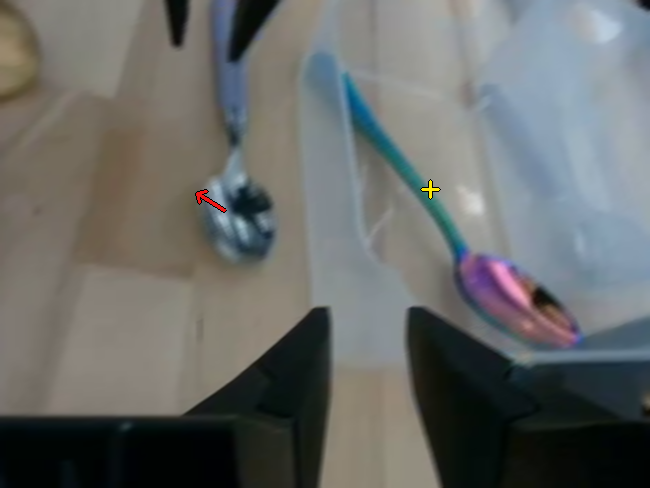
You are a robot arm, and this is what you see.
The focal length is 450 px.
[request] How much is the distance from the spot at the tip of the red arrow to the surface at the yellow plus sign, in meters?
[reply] 0.137 m
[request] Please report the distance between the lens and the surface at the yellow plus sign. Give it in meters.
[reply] 0.267 m
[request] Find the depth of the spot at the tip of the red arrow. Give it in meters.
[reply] 0.204 m
